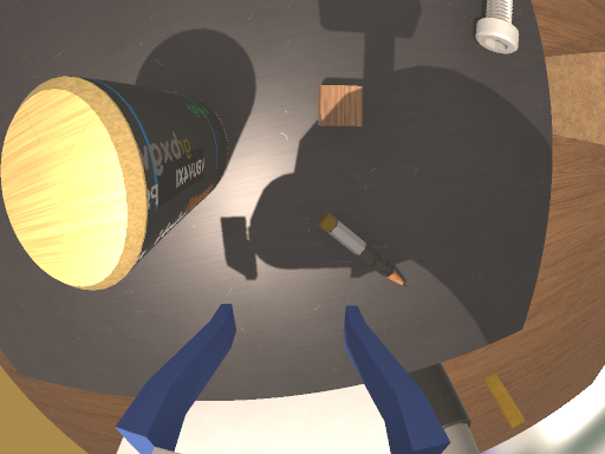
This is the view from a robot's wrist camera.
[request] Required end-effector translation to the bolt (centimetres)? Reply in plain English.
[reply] 13.0 cm right, 18.3 cm up and 2.3 cm forward in the gripper frame.
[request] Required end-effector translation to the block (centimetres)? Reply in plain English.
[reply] 2.8 cm right, 11.8 cm up and 2.5 cm forward in the gripper frame.
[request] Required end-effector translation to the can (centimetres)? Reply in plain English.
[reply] 4.4 cm left, 9.8 cm up and 6.6 cm back in the gripper frame.
